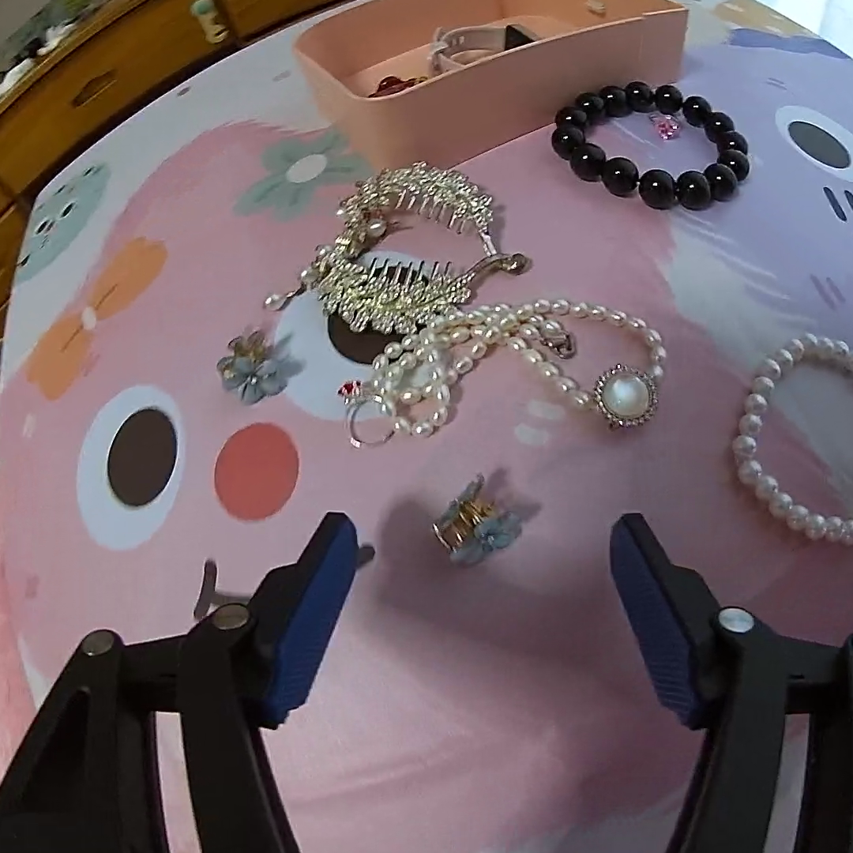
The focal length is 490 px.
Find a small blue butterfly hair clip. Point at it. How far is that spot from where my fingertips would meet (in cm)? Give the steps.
Where the fingertips would meet: at (476, 526), depth ≈ 13.1 cm
Small blue butterfly hair clip: at (473, 528), depth ≈ 12.9 cm
Ahead = object depth - fingertip depth = 12.9 - 13.1 = -0.2 cm
Right of the fingertips ≈ -0.1 cm
Down from the fingertips ≈ 0.0 cm
Total distance = sqrt(ahead^2 + right^2 + down^2) = sqrt((-0.2)^2 + (-0.1)^2 + 0.0^2) = 0.2 cm
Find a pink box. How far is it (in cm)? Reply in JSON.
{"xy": [600, 29], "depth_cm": 16.4}
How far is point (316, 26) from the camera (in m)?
0.199
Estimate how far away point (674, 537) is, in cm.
12.8
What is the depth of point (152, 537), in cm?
14.4
